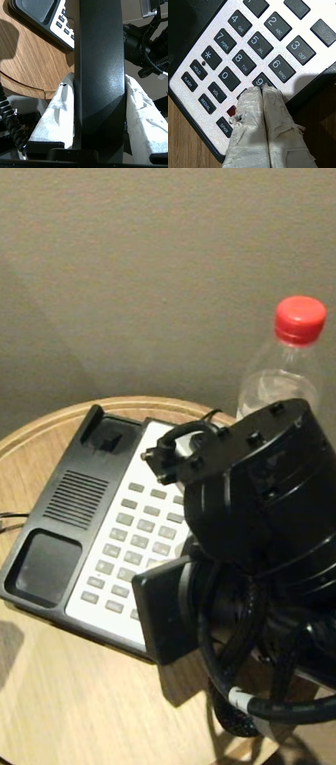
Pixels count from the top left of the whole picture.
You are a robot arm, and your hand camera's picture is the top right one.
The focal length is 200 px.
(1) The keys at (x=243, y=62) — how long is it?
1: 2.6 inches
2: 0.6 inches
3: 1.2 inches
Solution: 2: 0.6 inches
